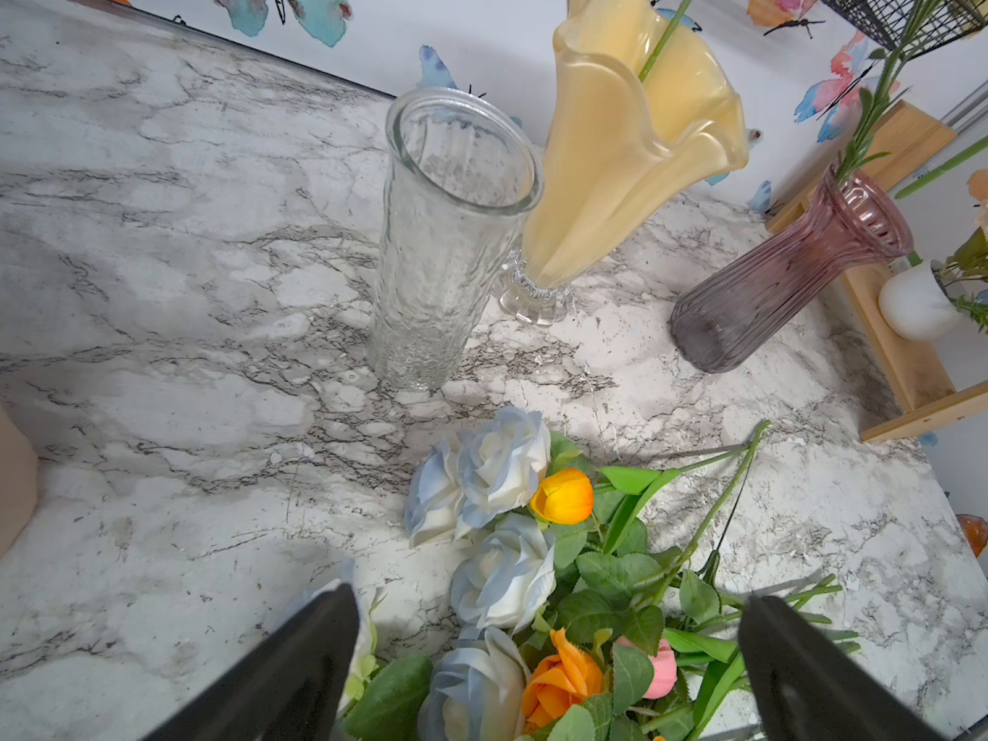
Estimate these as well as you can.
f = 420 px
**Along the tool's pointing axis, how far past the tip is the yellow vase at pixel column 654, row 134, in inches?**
8 inches.

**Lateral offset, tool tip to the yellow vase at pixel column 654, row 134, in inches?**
Right: 2 inches.

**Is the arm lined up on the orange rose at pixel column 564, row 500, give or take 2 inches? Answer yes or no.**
No.

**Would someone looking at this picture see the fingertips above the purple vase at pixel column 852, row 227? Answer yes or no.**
No.

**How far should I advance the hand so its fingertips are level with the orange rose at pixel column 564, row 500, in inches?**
5 inches.

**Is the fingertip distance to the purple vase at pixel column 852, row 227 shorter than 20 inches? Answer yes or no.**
Yes.

